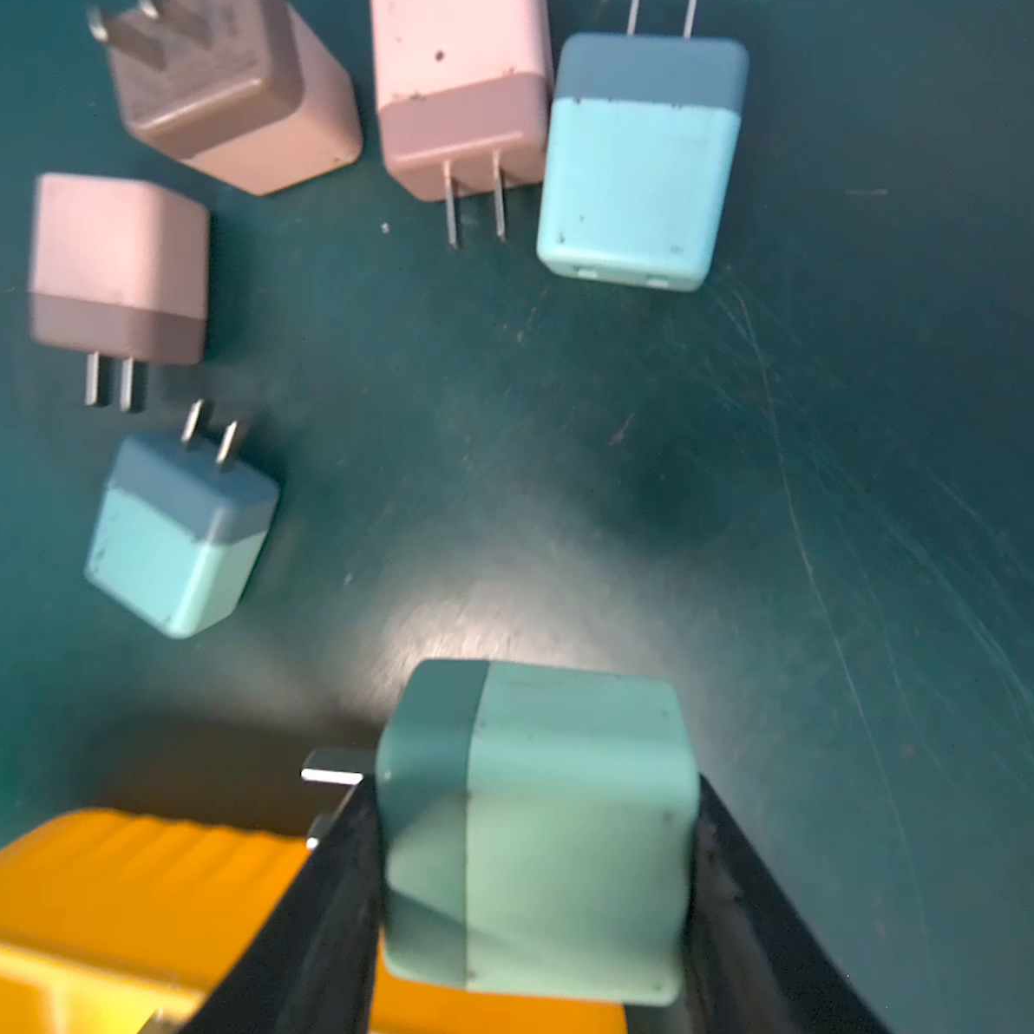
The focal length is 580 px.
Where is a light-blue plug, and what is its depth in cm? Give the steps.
Pixel: (645, 112)
Endpoints: (548, 145), (729, 168)
Size in the image = sqrt((729 - 548)**2 + (168 - 145)**2) = 182 px
Real size ~ 3.9 cm
Distance from the camera = focal length * real size / size in the image = 580 * 3.9 / 182 = 12.4 cm
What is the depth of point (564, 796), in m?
0.078
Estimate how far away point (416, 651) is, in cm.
18.0
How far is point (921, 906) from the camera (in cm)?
15.5
